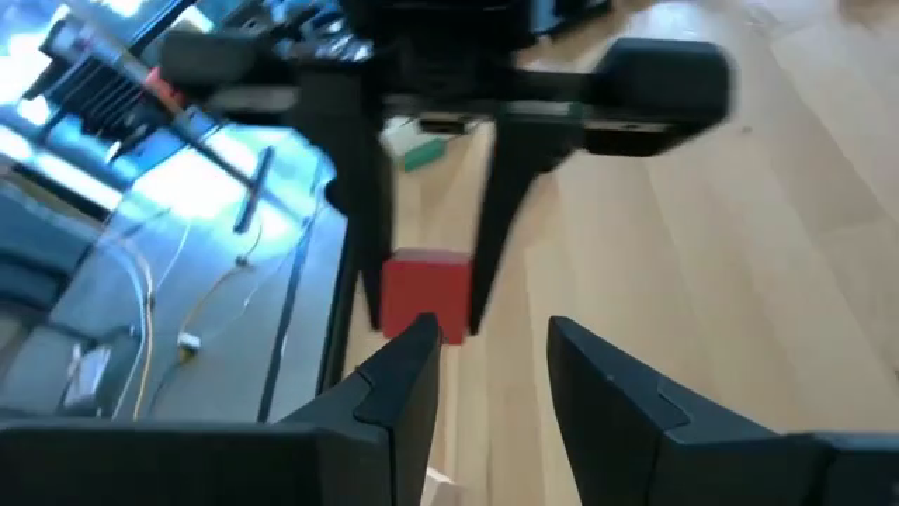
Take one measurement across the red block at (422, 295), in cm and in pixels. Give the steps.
Actual size ≈ 3.0 cm
Opposite edges: (382, 294), (468, 298)
Size in the image = √((468 - 382)² + (298 - 294)²) = 86 px
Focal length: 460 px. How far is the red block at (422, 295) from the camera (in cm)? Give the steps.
Depth = focal length × actual size / size in the image = 460 × 3.0 / 86 = 16.0 cm
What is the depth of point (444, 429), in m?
0.431
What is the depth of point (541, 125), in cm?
14.9
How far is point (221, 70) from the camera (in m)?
0.149
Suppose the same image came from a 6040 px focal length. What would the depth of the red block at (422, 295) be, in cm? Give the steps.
Depth = focal length × actual size / size in the image = 6040 × 3.0 / 86 = 210.7 cm
